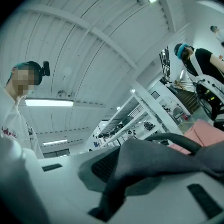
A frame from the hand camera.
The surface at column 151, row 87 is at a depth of 6.9 m.
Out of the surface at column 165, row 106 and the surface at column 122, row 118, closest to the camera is the surface at column 122, row 118.
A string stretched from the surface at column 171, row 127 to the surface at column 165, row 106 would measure 5.9 m.
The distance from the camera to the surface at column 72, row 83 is 1.6 m.
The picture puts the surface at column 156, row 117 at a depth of 1.4 m.
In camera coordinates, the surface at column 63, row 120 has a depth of 2.5 m.
